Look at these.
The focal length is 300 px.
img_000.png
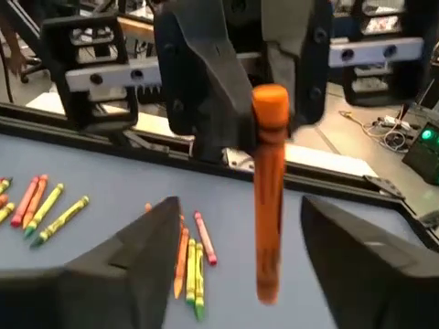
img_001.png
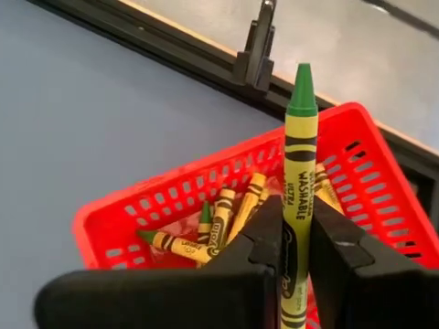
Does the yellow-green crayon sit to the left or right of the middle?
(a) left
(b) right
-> (b) right
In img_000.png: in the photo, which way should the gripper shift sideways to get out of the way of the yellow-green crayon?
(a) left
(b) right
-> (b) right
